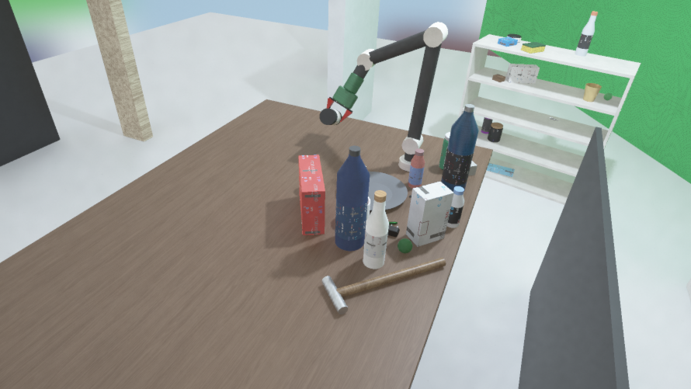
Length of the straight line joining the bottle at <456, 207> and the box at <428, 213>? 0.14 metres
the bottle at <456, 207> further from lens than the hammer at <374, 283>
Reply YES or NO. YES
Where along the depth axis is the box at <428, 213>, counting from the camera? 1.22 metres
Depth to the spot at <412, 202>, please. 1.25 metres
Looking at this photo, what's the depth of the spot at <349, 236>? 1.22 metres
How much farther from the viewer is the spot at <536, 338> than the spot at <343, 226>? 0.39 metres
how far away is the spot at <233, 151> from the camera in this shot 1.71 metres
